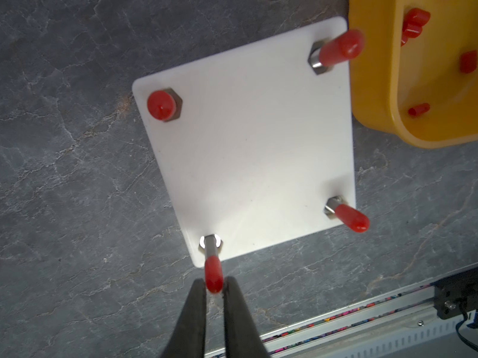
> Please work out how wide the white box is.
0.105 metres.
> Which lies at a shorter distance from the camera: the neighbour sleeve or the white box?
The neighbour sleeve.
